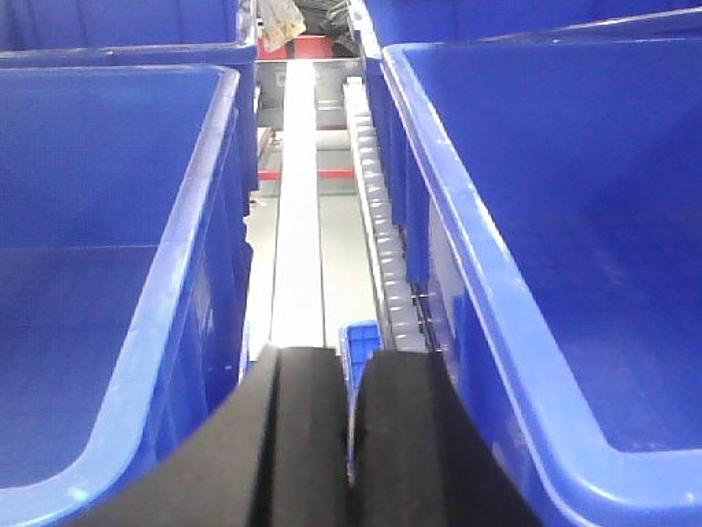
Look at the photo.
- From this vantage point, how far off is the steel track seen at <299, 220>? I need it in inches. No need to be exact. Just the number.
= 26
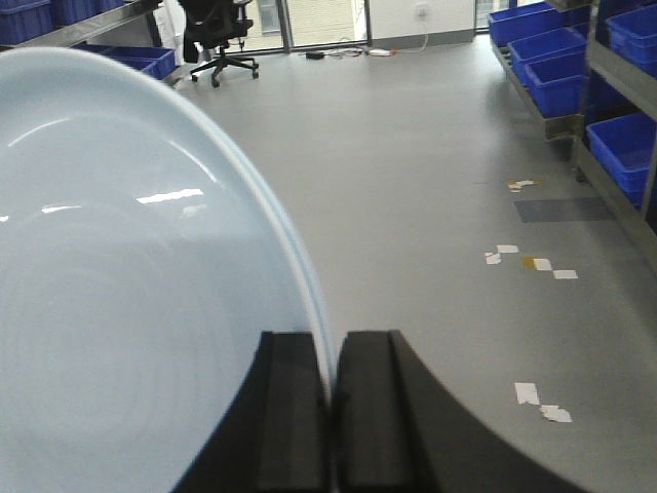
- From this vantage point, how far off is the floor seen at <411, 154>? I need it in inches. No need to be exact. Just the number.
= 103
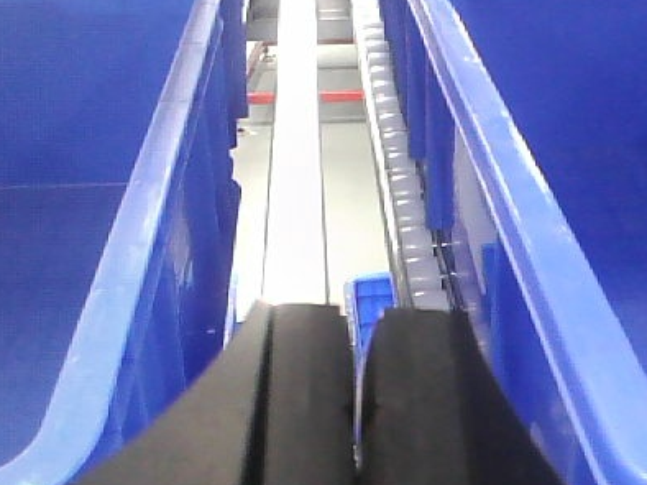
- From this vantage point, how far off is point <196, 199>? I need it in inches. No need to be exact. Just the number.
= 16
